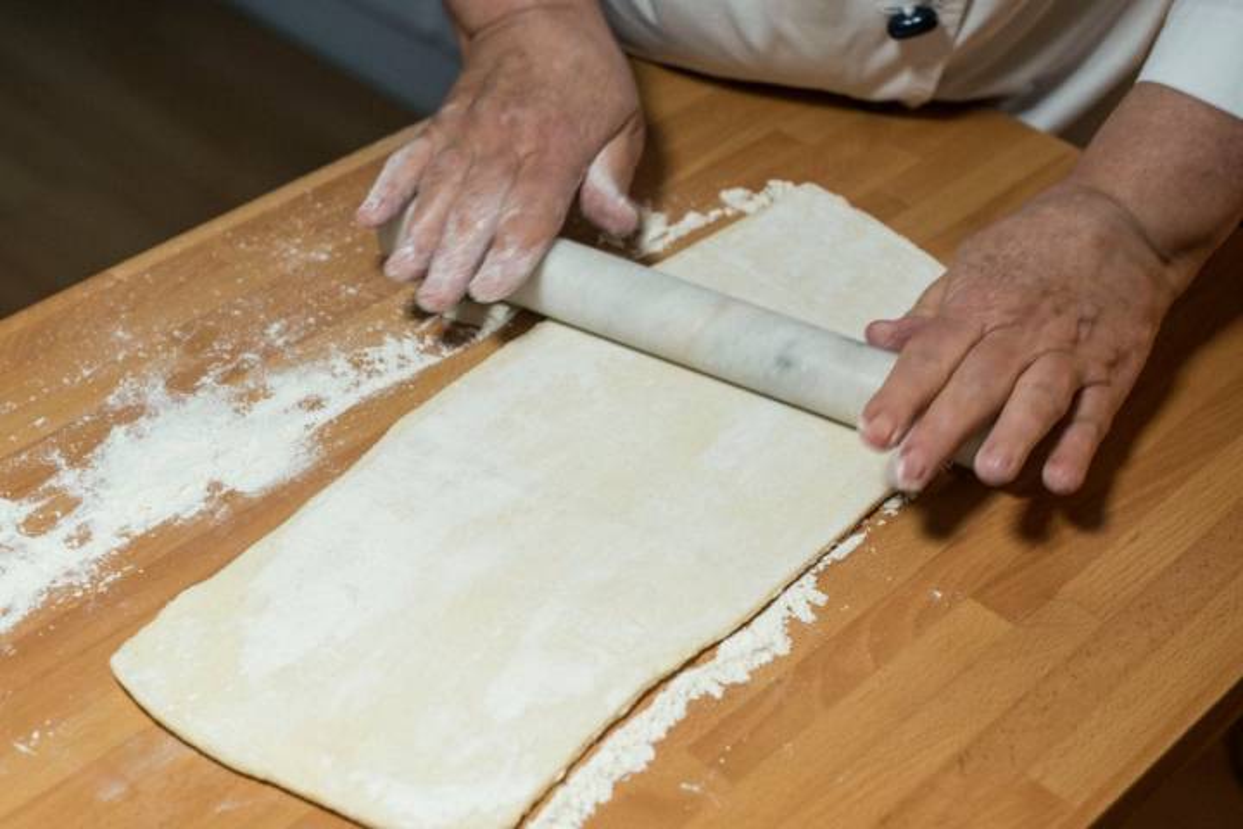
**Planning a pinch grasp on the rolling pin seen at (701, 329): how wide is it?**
4.4 centimeters

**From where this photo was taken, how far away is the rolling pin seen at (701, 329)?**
129.7 centimeters

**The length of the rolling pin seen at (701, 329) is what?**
36.0 centimeters

